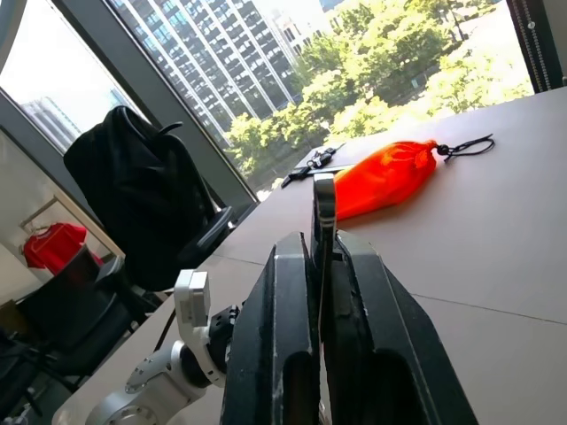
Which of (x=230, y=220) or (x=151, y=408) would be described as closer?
(x=151, y=408)

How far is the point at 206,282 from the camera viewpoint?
1.062 ft

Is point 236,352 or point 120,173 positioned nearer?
point 236,352

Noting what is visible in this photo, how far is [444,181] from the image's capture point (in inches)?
19.18

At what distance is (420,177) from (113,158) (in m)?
0.77

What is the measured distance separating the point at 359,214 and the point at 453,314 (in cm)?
24.5

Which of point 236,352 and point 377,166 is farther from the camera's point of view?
point 377,166

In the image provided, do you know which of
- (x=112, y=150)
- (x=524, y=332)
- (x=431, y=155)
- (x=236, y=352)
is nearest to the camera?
(x=236, y=352)

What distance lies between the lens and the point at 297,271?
72 mm

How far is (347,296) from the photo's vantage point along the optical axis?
0.07 m

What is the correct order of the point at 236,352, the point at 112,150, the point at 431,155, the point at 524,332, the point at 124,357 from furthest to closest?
the point at 112,150 → the point at 124,357 → the point at 431,155 → the point at 524,332 → the point at 236,352

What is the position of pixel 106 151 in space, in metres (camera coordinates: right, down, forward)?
(-0.461, -0.171, 0.931)

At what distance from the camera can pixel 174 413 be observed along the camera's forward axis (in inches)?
12.53

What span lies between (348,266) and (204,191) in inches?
37.99

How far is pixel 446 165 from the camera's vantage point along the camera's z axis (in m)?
0.51

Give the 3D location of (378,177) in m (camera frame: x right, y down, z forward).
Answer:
(0.143, -0.055, 0.502)

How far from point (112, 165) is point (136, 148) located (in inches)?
3.05

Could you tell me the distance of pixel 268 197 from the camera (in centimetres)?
84.3

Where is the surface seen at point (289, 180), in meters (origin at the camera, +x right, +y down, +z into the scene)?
(0.025, -0.085, 0.843)

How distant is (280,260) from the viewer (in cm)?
7.6

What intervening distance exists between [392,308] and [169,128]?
97.7 centimetres

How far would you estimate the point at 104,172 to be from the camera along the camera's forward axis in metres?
0.94

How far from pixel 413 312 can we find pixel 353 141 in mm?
784
